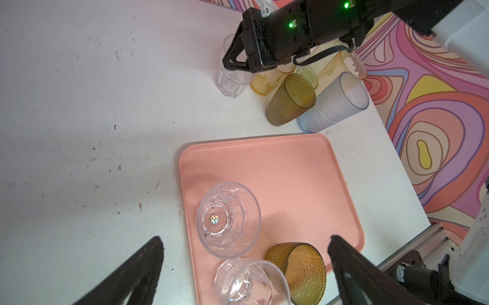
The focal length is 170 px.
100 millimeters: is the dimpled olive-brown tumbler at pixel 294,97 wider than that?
no
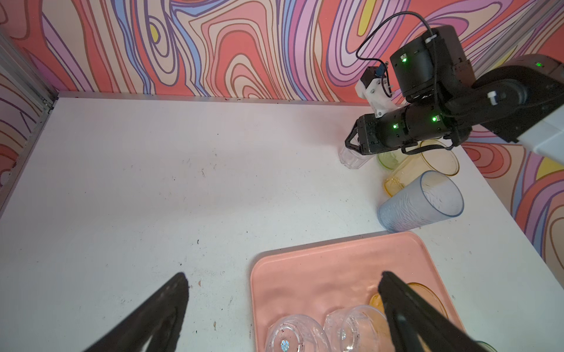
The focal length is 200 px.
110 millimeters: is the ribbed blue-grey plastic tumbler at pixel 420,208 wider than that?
no
